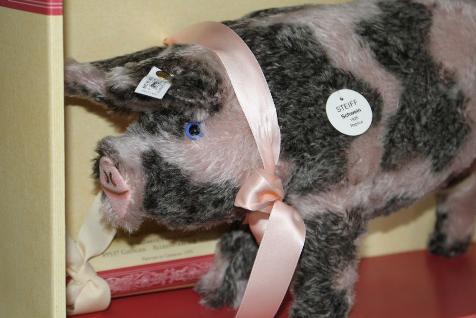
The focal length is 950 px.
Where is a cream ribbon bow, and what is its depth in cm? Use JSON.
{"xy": [80, 267], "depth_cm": 63.1}
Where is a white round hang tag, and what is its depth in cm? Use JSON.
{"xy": [349, 112], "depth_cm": 57.4}
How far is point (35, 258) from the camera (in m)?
0.563
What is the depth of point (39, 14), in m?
0.525
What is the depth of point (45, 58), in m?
0.524
